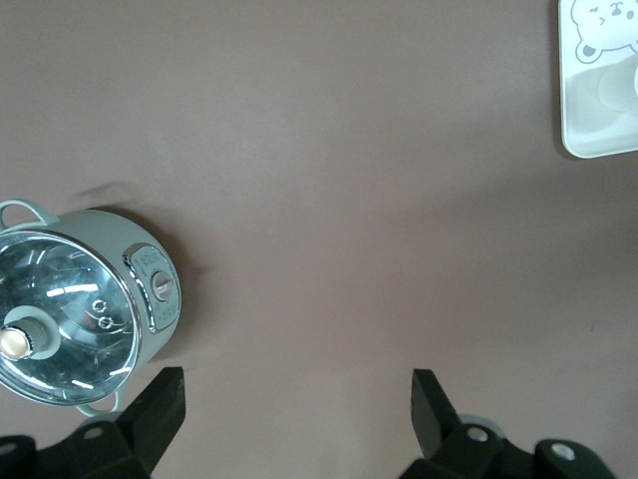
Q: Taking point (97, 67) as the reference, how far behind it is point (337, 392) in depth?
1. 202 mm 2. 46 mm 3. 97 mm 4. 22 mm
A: 3. 97 mm
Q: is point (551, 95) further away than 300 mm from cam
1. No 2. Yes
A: 2. Yes
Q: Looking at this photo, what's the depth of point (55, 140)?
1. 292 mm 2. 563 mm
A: 2. 563 mm
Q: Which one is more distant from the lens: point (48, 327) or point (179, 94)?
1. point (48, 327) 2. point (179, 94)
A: 2. point (179, 94)
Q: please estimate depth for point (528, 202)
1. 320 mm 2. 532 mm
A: 2. 532 mm
